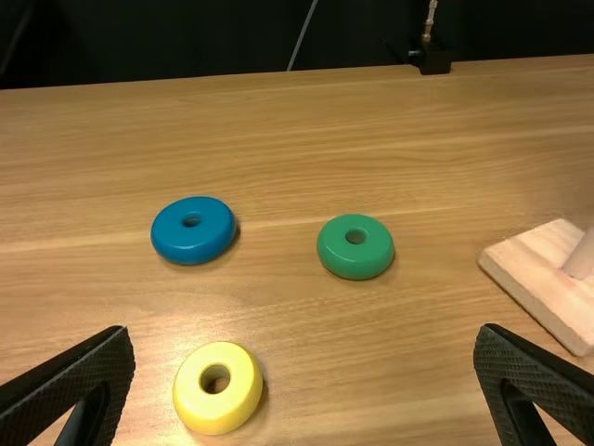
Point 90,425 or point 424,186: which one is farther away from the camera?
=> Point 424,186
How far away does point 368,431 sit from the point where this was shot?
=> Approximately 7.5 inches
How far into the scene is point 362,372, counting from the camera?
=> Approximately 8.4 inches
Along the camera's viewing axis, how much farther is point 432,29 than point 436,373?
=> Approximately 13.9 inches
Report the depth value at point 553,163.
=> Approximately 14.6 inches
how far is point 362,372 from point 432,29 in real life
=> Approximately 21.7 inches
